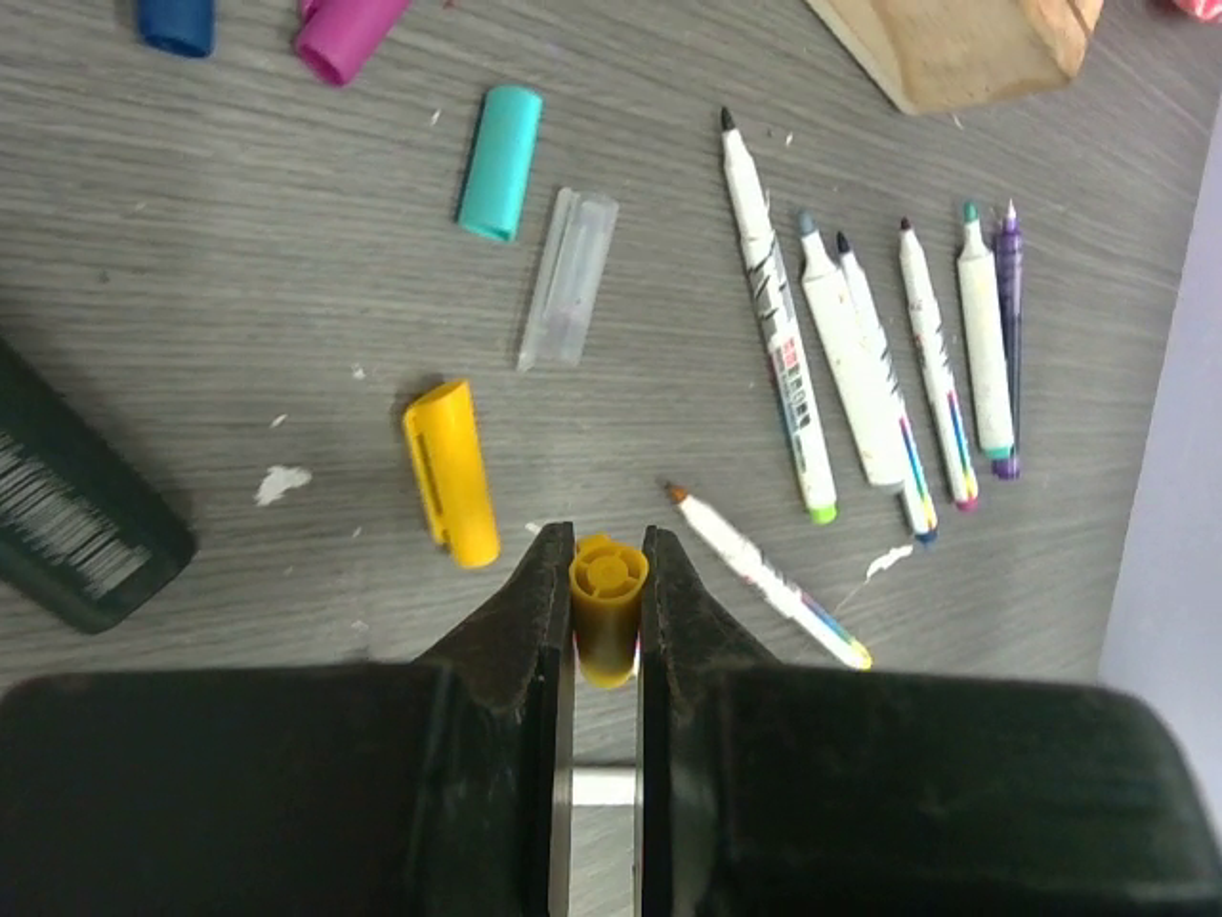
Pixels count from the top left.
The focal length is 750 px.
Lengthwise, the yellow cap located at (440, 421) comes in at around four centimetres.
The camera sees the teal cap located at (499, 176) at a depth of sixteen centimetres.
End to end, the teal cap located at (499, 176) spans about three centimetres.
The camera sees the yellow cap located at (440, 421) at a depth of sixteen centimetres.
